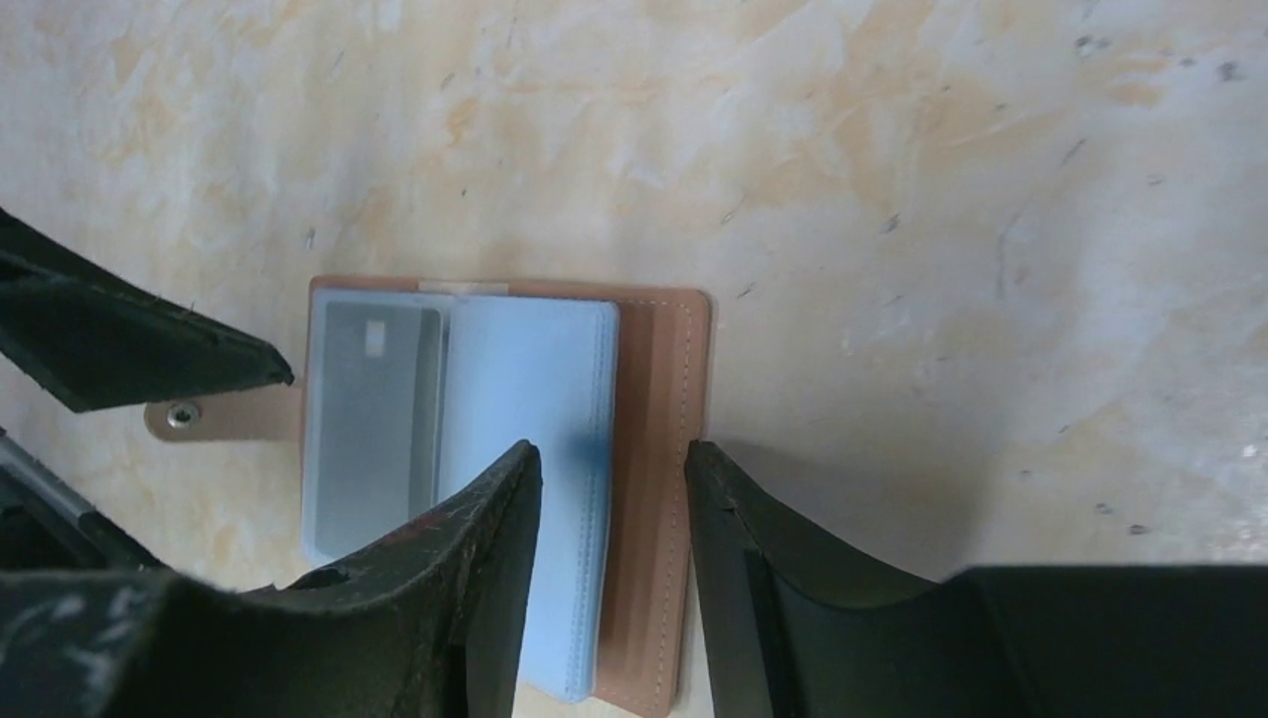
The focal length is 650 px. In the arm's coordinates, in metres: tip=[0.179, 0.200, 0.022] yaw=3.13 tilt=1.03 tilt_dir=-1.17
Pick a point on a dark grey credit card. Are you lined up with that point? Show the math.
Dark grey credit card: pixel (371, 418)
Where the gripper would land, going straight down: (641, 449)
Gap right in the image ≈ -0.096 m
Gap up in the image ≈ 0.004 m
Image right, in the arm's axes = (cos(yaw), sin(yaw)) = (cos(3.13), sin(3.13)) = (-1.000, 0.012)
Image up, in the arm's axes = (-sin(yaw), cos(yaw)) = (-0.012, -1.000)
Move = gap right * image right + gap up * image up = -0.096 * (-1.000, 0.012) + 0.004 * (-0.012, -1.000) = (0.096, -0.005) m
New position = tip + move = (0.179, 0.200) + (0.096, -0.005) = (0.275, 0.195) m
Distance to move = sqrt(0.096^2 + (-0.005)^2) = 0.096 m
Lined up (within 0.02 m)? 0.096 >= 0.02, so no
